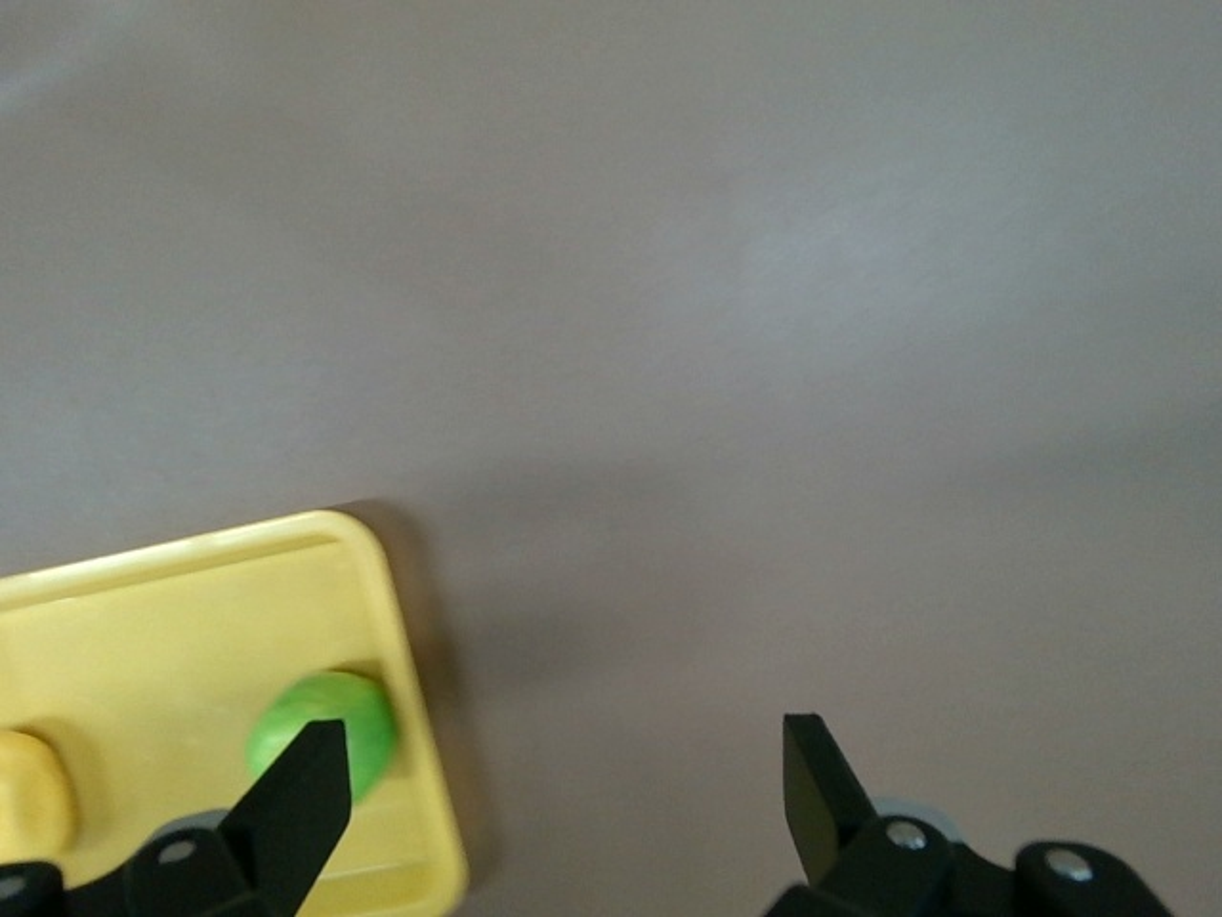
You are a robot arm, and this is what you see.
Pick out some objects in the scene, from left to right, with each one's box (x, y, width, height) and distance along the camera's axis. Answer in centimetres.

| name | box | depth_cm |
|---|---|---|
| yellow tray | [0, 510, 466, 407] | 46.2 |
| green fruit | [246, 672, 151, 130] | 41.3 |

